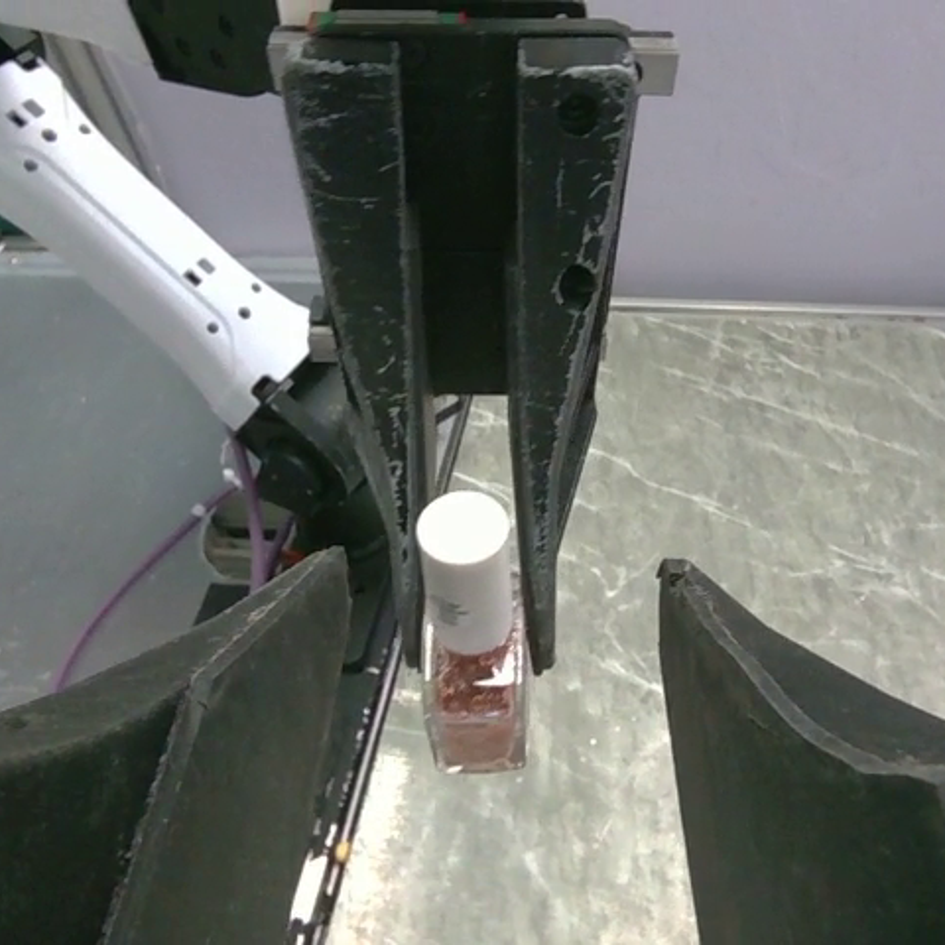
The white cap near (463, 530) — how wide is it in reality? about 1.5 centimetres
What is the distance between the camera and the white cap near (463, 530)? about 14.5 centimetres
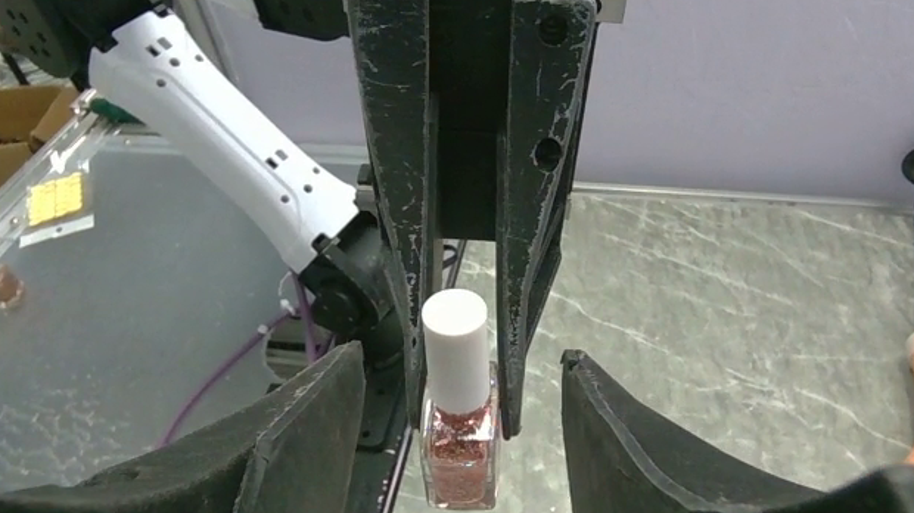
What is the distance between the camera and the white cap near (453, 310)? about 15.2 centimetres
